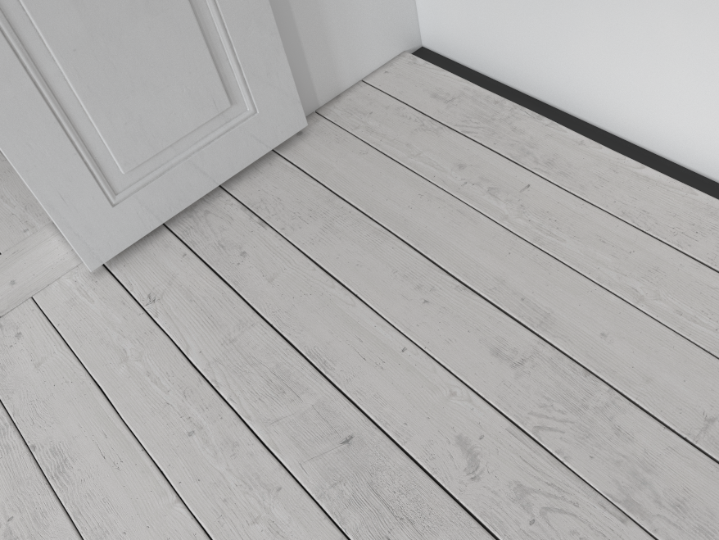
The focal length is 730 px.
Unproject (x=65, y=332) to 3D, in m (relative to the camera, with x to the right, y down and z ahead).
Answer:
(-0.66, 0.14, 1.66)

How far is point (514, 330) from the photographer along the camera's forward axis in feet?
4.67

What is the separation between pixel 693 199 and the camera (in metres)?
1.55

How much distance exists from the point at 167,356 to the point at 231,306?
0.56 feet

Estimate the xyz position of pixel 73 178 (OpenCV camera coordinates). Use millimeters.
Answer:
(-616, -198, 1585)

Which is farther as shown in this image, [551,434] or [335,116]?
[335,116]

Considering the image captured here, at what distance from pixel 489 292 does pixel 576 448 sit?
378 millimetres

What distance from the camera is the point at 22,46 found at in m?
1.39

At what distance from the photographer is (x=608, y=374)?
132cm

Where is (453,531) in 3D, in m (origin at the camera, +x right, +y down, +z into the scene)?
(0.15, 0.43, 1.19)

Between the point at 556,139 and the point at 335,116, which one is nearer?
the point at 556,139

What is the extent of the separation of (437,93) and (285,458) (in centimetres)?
109

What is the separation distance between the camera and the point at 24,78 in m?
1.41

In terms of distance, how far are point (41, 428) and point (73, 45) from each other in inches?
30.3

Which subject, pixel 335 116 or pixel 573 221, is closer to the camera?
pixel 573 221

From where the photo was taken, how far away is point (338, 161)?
1.86 metres

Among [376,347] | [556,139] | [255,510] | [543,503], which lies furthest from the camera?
[556,139]

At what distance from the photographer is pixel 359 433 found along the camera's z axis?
1.35 meters

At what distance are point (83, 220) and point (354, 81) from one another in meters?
0.84

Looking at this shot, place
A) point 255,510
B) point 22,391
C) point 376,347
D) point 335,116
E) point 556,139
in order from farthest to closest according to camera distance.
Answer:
point 335,116 > point 556,139 > point 22,391 > point 376,347 > point 255,510

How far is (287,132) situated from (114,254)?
533 mm

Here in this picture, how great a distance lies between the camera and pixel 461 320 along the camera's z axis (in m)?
1.46

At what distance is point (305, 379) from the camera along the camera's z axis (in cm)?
145
